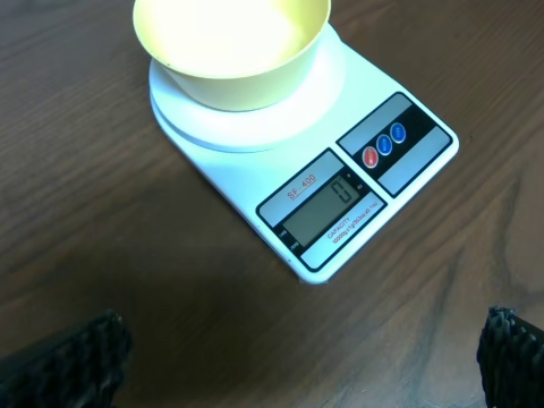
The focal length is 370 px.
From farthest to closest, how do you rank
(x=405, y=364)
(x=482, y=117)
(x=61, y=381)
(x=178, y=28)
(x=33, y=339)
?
1. (x=482, y=117)
2. (x=178, y=28)
3. (x=33, y=339)
4. (x=405, y=364)
5. (x=61, y=381)

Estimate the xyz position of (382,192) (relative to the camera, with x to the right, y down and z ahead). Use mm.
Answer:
(73, -8, 237)

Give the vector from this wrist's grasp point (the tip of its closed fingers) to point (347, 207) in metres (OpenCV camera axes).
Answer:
(0.040, -0.031, 0.138)

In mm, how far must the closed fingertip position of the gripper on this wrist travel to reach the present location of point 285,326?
132

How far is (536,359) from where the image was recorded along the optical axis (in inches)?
2.74

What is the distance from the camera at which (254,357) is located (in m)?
0.216

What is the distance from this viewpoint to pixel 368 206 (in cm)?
23.3

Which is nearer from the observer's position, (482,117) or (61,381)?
(61,381)

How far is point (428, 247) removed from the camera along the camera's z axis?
23.3cm

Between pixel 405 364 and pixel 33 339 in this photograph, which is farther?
pixel 33 339

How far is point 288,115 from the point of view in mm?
247

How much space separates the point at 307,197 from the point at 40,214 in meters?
0.186

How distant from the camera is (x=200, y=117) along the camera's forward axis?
9.95 inches

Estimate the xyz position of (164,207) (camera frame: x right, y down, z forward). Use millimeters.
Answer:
(-73, 3, 263)

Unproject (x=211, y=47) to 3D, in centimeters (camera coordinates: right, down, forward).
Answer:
(-4.1, -10.7, 25.5)

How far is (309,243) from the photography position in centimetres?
22.5

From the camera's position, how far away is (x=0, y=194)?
279mm

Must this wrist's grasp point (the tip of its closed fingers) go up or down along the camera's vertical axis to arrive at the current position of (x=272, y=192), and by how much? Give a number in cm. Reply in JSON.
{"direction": "up", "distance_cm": 4.1}

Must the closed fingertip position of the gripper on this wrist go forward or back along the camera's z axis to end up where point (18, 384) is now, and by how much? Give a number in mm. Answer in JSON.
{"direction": "back", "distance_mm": 31}

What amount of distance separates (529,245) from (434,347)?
3.79 inches

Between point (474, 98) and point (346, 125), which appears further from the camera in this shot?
point (474, 98)

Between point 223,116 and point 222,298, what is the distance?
0.119m

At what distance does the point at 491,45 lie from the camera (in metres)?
0.304

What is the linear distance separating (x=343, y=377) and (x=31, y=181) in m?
0.255

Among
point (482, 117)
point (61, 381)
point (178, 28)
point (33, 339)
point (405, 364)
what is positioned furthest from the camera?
point (482, 117)

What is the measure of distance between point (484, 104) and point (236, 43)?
7.78 inches

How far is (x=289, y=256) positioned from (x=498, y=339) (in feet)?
0.479
